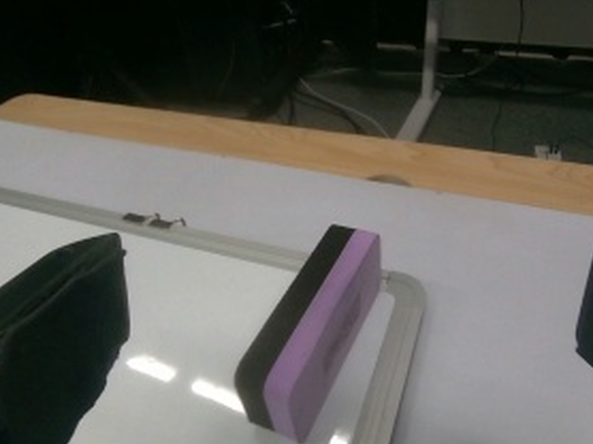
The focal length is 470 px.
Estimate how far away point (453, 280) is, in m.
0.301
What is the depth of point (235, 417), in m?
0.236
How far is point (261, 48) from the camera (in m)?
1.630
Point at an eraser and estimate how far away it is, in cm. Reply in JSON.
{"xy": [314, 334], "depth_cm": 21.0}
